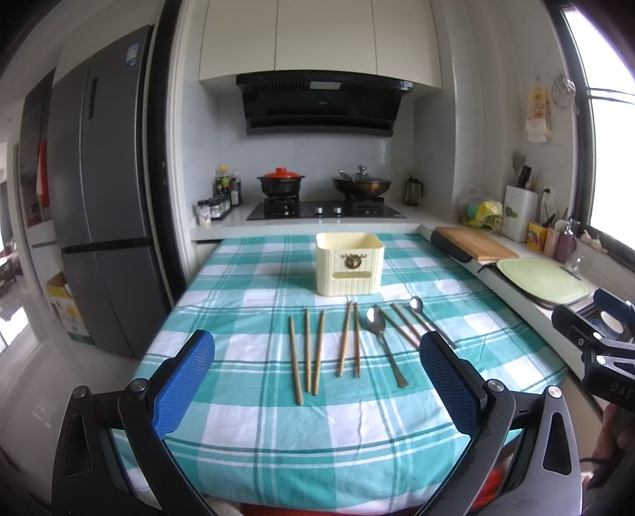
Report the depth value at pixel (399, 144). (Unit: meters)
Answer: about 1.433 m
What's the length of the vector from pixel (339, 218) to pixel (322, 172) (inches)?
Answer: about 21.5 in
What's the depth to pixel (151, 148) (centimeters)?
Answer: about 74.9 cm
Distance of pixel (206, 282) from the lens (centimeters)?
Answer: about 66.8 cm
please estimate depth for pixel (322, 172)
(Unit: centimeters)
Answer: about 148.3 cm
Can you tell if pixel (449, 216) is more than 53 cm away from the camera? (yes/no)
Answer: yes
